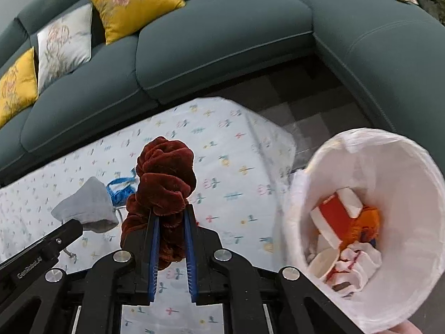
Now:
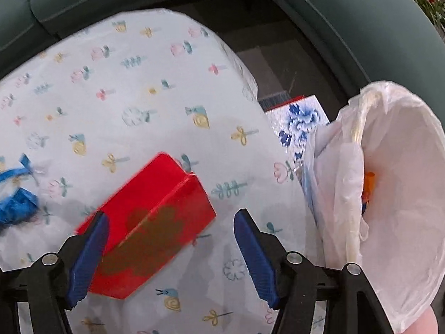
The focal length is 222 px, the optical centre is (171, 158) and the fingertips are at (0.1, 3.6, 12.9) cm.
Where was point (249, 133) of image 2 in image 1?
[249, 168]
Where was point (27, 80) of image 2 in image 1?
[138, 133]
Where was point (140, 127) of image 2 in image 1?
[196, 164]
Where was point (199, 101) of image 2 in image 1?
[227, 152]
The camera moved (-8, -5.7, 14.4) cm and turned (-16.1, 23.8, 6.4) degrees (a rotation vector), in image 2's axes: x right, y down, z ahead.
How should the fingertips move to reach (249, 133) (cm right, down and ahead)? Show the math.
Same point in image 1: (249, 168)
Lens distortion: small
With the camera's turn undone = (249, 168) rotated by (16.1, -23.8, -6.4) degrees = (151, 102)
Disparity in x = 151 − 249 = -98 px
Pixels from centre = 151 − 171 = -20 px
Depth = (focal length × move right − pixels from centre × move ahead) ÷ disparity = (222 × (-8) − (-20) × 14.4) ÷ (-98) = (-1776 − (-288)) ÷ (-98) = -1488 ÷ (-98) = 15.2 cm
Right of the camera ≈ 5.6 cm
Down from the camera ≈ -1.8 cm
Offset = (right, down, depth) − fingertips = (5.6, -1.8, 15.2) − (0.1, 3.6, 12.9) = (5.5, -5.4, 2.3) cm
Is that point where the fingertips would close? no
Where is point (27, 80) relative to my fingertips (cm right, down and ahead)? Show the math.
Same point in image 1: (138, 133)
Lens distortion: too large to triangulate
Depth ≈ 19.5 cm
Right of the camera ≈ -15.9 cm
Down from the camera ≈ -8.6 cm
Offset = (right, down, depth) − fingertips = (-15.9, -8.6, 19.5) − (0.1, 3.6, 12.9) = (-16.0, -12.2, 6.6) cm
Is that point where the fingertips would close? no
